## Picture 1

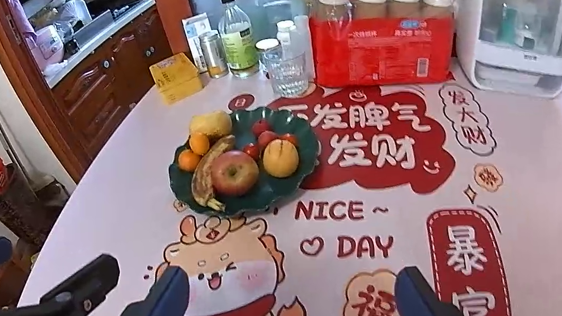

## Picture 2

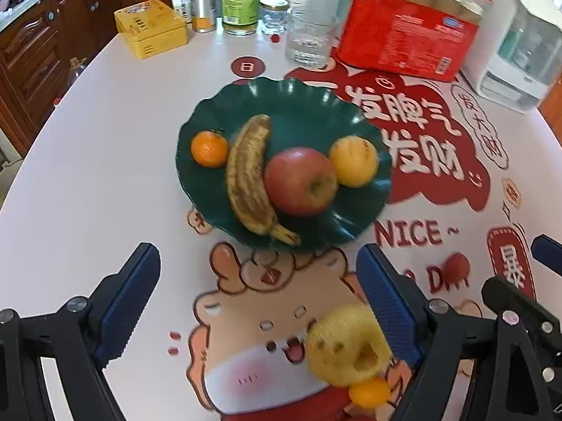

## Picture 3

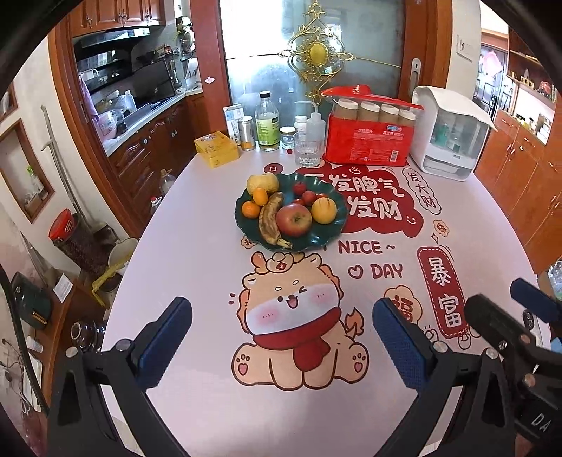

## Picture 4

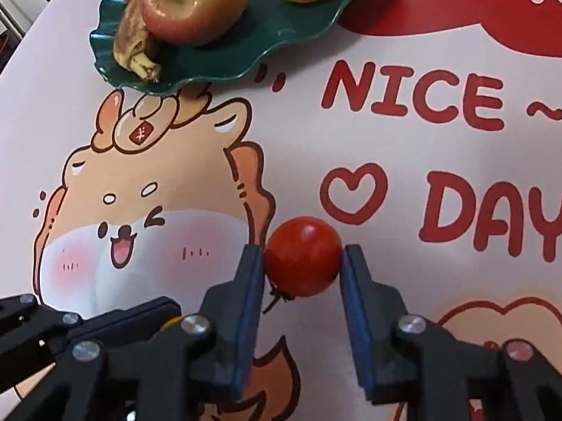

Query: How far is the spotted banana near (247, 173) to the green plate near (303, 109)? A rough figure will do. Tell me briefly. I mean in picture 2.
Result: Roughly 146 mm in a straight line.
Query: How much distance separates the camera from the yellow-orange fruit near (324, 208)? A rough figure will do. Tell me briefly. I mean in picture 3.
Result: Roughly 416 mm.
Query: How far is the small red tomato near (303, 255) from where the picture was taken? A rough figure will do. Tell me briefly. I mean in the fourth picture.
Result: About 112 mm from the camera.
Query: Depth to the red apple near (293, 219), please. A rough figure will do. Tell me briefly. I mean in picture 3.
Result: The red apple near (293, 219) sits about 394 mm away.
